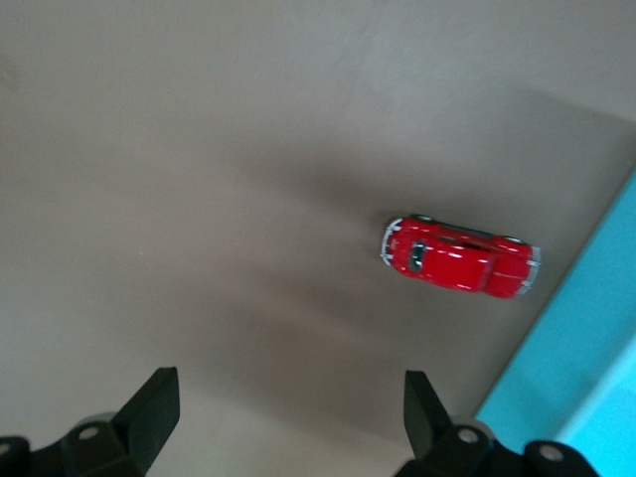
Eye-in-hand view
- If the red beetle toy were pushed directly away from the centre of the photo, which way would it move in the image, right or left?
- Right.
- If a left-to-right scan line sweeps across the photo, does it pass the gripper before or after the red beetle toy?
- Before.
